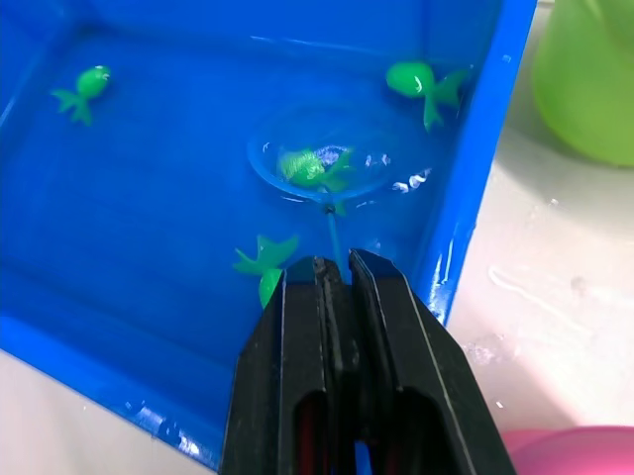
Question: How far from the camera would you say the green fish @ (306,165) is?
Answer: 7.2 in

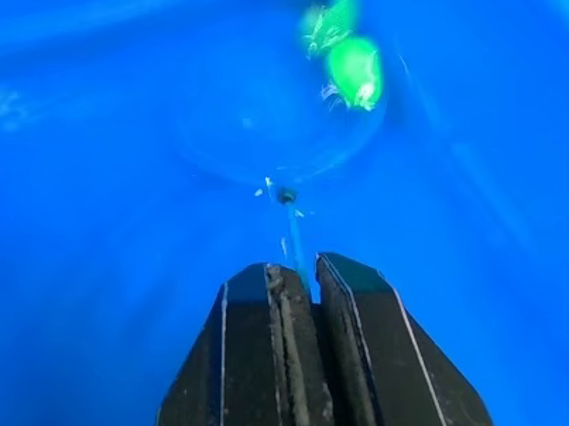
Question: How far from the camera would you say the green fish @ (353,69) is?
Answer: 6.6 in

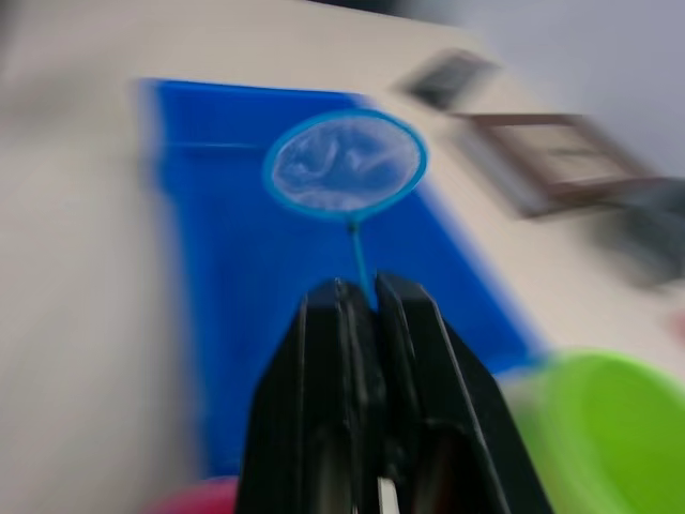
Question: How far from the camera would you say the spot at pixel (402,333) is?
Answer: 2.6 in

